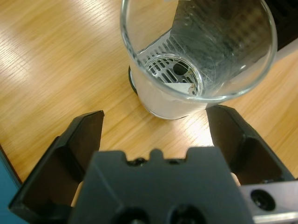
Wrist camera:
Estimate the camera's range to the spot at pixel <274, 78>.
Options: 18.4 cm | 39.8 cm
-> 18.4 cm
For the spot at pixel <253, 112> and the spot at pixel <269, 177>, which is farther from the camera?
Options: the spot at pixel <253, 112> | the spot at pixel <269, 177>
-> the spot at pixel <253, 112>
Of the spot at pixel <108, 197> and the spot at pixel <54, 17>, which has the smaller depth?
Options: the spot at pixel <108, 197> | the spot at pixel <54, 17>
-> the spot at pixel <108, 197>
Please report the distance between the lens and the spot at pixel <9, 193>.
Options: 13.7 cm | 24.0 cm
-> 13.7 cm
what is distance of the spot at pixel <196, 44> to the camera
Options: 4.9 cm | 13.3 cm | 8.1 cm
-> 13.3 cm
